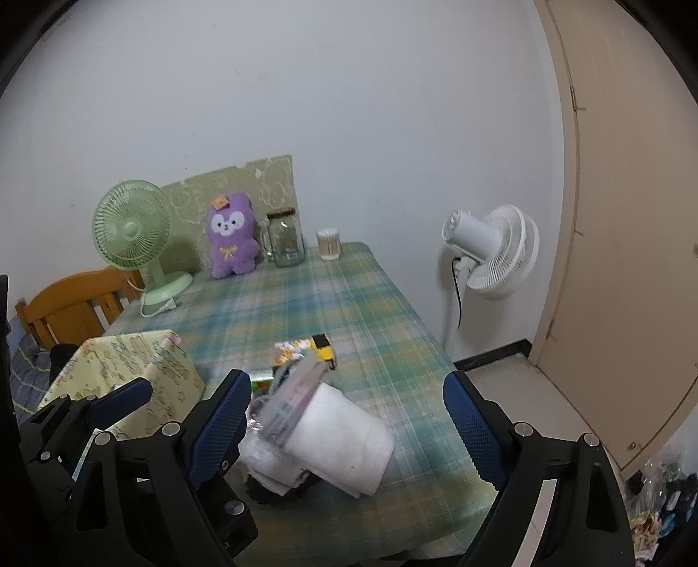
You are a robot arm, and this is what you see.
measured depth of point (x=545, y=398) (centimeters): 96.4
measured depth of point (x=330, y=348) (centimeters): 33.9
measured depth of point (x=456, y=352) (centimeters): 112.9
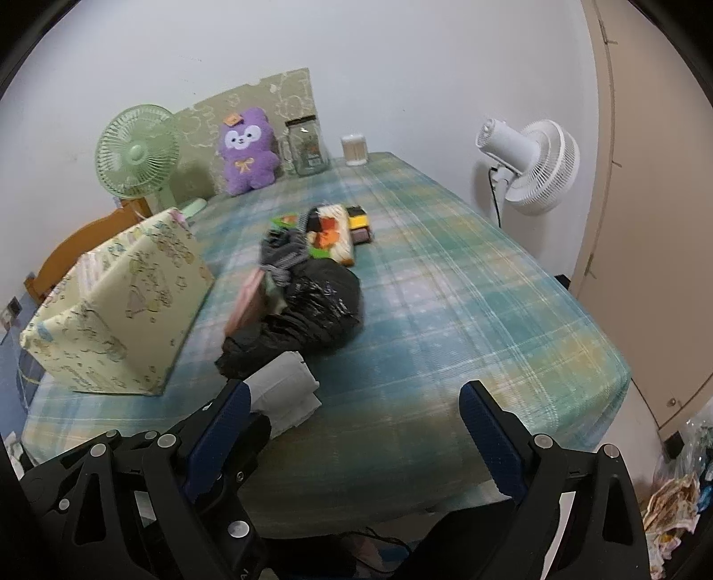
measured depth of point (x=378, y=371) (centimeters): 16.6
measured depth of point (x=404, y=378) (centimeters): 15.9
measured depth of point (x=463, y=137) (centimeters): 65.3
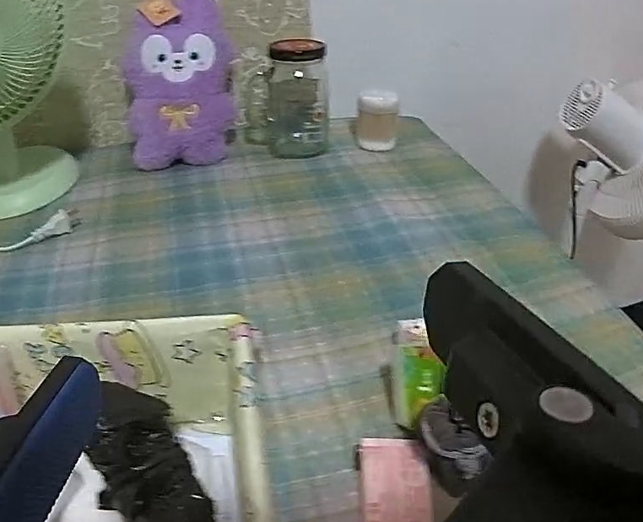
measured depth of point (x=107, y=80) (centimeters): 64.4
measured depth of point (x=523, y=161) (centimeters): 91.8
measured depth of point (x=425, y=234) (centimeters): 51.8
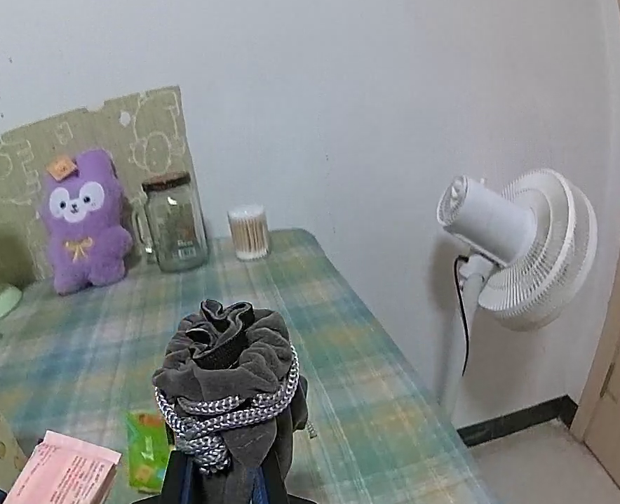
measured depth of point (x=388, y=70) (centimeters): 73.9
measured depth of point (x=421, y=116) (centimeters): 78.0
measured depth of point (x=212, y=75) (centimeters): 67.0
